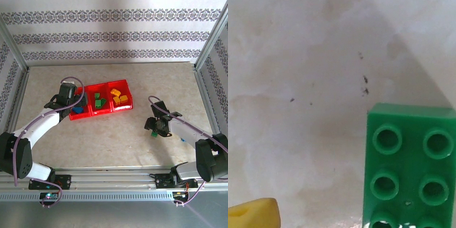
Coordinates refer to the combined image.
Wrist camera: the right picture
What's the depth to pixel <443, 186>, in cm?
8.7
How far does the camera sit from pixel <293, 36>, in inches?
4.6
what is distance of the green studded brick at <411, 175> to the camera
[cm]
9.0
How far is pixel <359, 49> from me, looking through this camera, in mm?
111
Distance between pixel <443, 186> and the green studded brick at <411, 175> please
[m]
0.010
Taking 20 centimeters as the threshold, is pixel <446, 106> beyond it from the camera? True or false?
False.
